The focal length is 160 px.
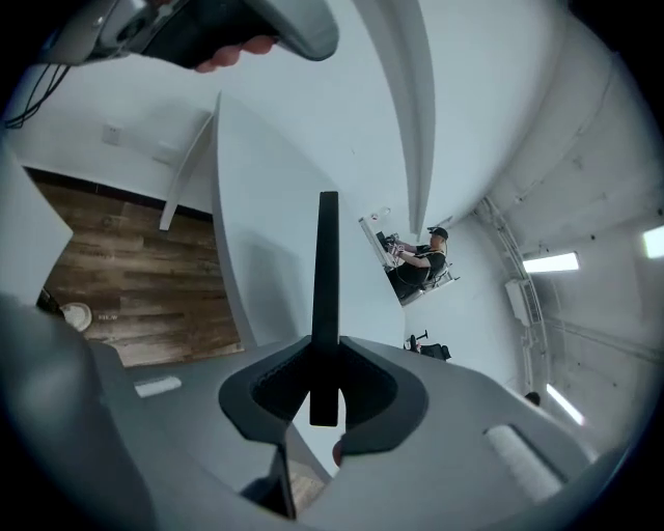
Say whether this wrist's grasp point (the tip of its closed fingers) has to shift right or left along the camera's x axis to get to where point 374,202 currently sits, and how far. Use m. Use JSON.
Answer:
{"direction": "right", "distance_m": 0.432}

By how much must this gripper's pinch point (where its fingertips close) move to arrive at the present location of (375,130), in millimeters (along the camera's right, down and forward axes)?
(263, -827, 606)

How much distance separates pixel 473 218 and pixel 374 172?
339.1 cm

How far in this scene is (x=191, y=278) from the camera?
74.2 cm

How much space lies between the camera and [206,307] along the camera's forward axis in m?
0.755

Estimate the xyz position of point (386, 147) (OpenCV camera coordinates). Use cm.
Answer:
(37.1, -77.9, 85.9)

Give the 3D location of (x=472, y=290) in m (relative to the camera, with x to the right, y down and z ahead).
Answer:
(3.048, 0.534, 2.665)

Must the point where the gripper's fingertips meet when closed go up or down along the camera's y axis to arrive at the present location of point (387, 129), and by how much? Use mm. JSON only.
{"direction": "up", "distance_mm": 863}

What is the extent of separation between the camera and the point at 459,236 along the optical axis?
113.43 inches

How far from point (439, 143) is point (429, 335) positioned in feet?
11.611

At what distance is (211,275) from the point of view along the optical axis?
0.857 metres

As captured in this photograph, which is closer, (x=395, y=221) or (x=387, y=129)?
(x=387, y=129)

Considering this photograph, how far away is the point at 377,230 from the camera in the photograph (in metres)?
1.792

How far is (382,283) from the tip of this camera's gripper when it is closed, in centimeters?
72.8

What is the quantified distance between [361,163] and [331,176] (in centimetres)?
22.4

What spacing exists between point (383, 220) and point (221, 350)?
1.821 meters

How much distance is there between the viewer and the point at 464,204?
2.101 m

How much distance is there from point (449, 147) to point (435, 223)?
1.873 meters

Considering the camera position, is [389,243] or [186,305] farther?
[389,243]

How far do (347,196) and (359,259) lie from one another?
0.777 m

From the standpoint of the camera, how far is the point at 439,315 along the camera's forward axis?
2917 mm

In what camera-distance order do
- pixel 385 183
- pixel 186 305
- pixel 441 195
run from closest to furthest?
pixel 186 305
pixel 385 183
pixel 441 195

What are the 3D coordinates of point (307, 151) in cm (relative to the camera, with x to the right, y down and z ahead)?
(-11.7, -59.7, 71.2)

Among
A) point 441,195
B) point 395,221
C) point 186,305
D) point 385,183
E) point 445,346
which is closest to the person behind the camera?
point 186,305

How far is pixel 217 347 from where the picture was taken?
0.698 metres

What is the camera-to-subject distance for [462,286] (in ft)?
9.102

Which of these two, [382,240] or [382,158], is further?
[382,240]
